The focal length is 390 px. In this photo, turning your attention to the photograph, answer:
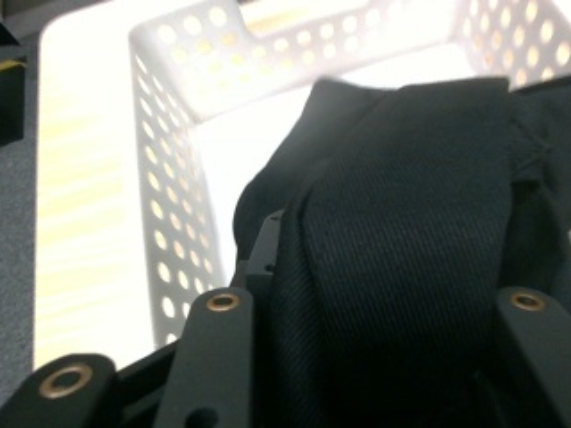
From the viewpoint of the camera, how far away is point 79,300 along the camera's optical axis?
24.4 centimetres

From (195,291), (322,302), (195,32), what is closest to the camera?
(322,302)

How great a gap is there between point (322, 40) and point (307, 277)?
0.211m

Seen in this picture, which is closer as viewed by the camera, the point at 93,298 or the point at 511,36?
the point at 511,36

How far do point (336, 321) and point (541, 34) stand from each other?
0.192 meters

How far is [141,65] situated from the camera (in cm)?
21.3

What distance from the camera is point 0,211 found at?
43.51 inches

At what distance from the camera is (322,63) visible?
0.258 meters

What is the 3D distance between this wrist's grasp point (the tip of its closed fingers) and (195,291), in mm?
101

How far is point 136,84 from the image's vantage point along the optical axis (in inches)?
7.81

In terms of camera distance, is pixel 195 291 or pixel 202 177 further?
pixel 202 177

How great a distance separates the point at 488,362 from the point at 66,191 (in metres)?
0.284

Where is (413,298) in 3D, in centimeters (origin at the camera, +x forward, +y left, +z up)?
(6.7, -2.3, -1.5)

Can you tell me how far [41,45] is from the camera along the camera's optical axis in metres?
0.341

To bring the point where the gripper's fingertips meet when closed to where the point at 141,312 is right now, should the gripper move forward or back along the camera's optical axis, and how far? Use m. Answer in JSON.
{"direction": "forward", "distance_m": 0.032}

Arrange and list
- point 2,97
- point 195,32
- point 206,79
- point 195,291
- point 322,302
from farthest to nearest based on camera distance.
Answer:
point 2,97, point 206,79, point 195,32, point 195,291, point 322,302

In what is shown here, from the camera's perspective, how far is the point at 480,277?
6.7cm

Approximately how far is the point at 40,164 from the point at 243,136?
0.494 feet

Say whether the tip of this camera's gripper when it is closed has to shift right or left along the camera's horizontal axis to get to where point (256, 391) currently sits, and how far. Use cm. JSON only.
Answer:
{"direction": "left", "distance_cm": 2.3}

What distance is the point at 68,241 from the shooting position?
26.2cm

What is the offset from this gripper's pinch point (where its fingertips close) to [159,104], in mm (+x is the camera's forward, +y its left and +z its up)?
(110, 89, 69)

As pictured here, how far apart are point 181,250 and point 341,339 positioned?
0.435 ft

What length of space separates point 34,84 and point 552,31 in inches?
57.44

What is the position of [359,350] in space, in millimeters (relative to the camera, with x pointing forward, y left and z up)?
(68, -13, -24)

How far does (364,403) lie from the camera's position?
0.233 ft

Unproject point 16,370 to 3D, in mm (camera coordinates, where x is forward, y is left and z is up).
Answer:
(923, 606, -355)

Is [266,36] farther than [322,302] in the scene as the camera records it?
Yes
